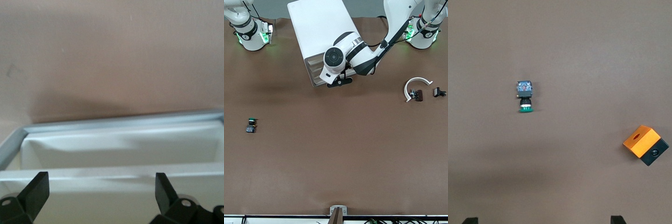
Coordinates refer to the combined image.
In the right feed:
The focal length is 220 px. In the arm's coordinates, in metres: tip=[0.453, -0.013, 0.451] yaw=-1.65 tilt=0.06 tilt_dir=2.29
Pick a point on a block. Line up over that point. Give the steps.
Block: pixel (645, 144)
Where the gripper would land: (561, 133)
Error right in the image ≈ 0.205 m
Error up in the image ≈ -0.018 m
Image right, in the arm's axes = (cos(yaw), sin(yaw)) = (cos(-1.65), sin(-1.65)) = (-0.079, -0.997)
Image up, in the arm's axes = (-sin(yaw), cos(yaw)) = (0.997, -0.079)
Move = error right * image right + error up * image up = 0.205 * (-0.079, -0.997) + (-0.018) * (0.997, -0.079) = (-0.034, -0.203) m
Target = tip + move = (0.453, -0.013) + (-0.034, -0.203) = (0.419, -0.216) m
Length of the move = sqrt((-0.034)^2 + (-0.203)^2) = 0.206 m
Already lined up (within 0.02 m)? 0.206 >= 0.02, so no
